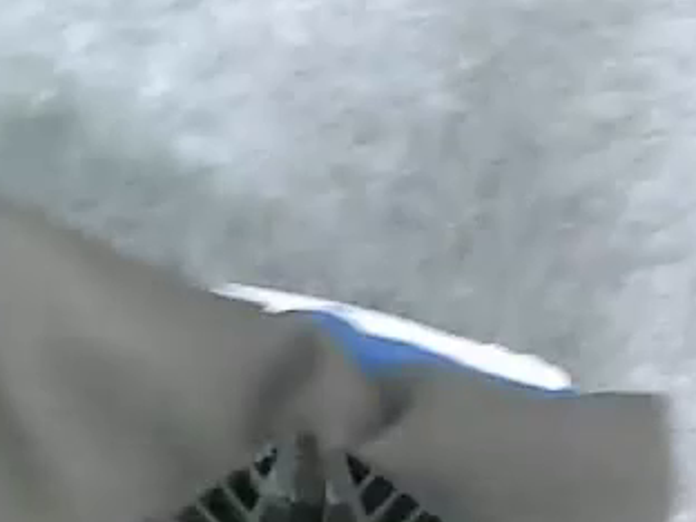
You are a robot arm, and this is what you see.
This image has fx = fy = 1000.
Input: Let me know the depth of the spot at pixel [424, 139].
[A] 9.1 in
[B] 18.7 in
[C] 38.5 in
[D] 4.4 in
Output: A
Input: distance camera the spot at pixel [284, 469]
[A] 4.8 in
[B] 9.8 in
Output: A
Input: Checking: how far is the spot at pixel [424, 139] from the spot at pixel [378, 70]?
Output: 0.7 in
Input: How far is the spot at pixel [163, 199] from where the picture was taken?
[A] 8.4 in
[B] 5.0 in
Output: A
